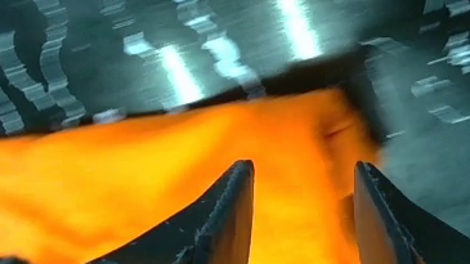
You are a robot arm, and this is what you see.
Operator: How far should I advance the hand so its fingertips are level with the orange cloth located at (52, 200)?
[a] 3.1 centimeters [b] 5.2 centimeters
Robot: [b] 5.2 centimeters
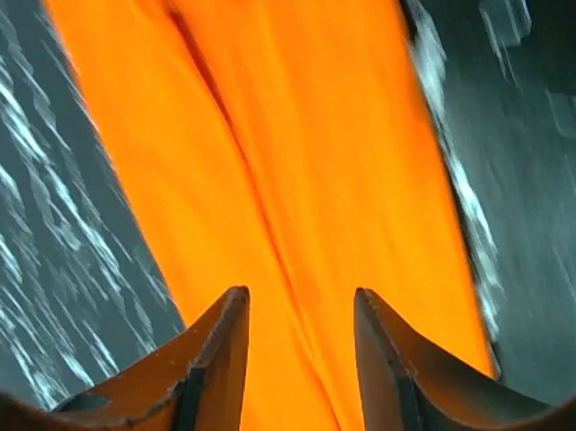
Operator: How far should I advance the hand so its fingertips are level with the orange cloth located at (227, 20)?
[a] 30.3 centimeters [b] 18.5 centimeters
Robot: [b] 18.5 centimeters
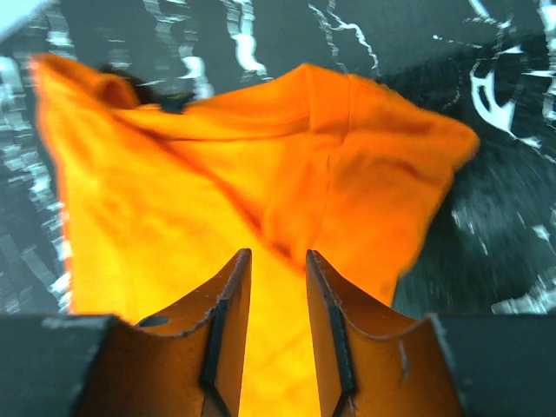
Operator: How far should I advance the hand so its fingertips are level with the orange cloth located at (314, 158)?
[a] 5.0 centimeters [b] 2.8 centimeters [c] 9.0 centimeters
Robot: [a] 5.0 centimeters
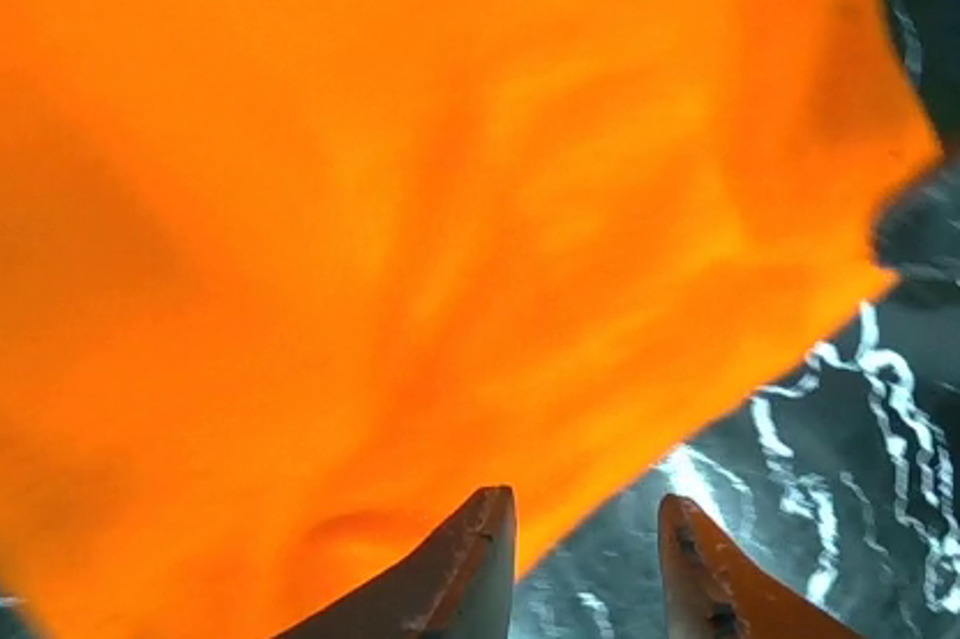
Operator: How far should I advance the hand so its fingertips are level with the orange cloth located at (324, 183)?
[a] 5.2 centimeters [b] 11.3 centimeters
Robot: [a] 5.2 centimeters
